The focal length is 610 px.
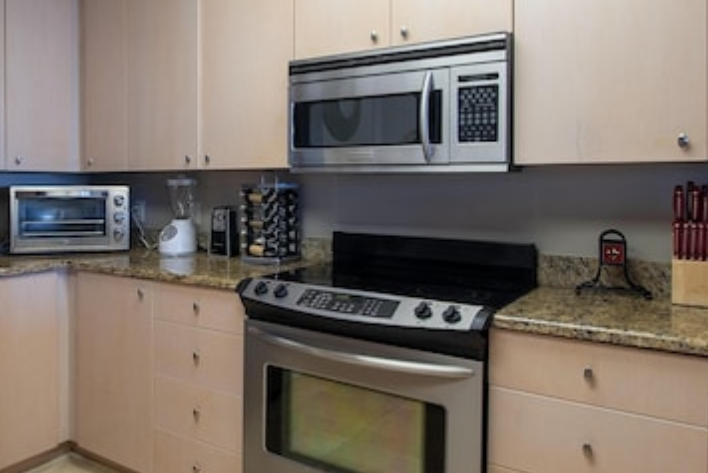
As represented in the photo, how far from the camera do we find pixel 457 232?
242cm

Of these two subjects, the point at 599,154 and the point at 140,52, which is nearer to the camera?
the point at 599,154

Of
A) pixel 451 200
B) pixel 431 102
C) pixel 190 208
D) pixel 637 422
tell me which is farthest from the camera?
pixel 190 208

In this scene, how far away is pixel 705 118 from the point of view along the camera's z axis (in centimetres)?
176

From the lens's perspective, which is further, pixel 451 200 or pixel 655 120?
pixel 451 200

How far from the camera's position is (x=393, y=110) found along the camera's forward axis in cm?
211

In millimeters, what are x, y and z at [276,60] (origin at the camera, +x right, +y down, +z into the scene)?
(-313, -697, 2350)

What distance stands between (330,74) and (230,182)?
984mm

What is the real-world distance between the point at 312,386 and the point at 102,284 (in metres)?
1.09

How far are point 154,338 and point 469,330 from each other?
1292 mm

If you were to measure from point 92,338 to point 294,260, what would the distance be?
954 millimetres

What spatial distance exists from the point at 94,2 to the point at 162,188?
40.1 inches

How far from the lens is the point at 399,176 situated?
252cm

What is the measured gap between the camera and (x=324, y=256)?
2.69 m

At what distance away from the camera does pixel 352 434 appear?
1959 mm

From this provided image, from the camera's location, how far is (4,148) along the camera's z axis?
2642 mm

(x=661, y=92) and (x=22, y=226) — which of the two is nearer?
(x=661, y=92)

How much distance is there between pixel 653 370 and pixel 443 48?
1081 millimetres

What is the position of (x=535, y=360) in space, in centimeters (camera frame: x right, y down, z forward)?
(45, 32, 172)

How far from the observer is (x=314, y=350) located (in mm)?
1956

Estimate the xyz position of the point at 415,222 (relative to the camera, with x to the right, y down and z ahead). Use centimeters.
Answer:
(23, -6, 250)

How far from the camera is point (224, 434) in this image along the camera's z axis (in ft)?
7.38

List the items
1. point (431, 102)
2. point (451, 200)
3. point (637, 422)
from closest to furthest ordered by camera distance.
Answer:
point (637, 422) → point (431, 102) → point (451, 200)
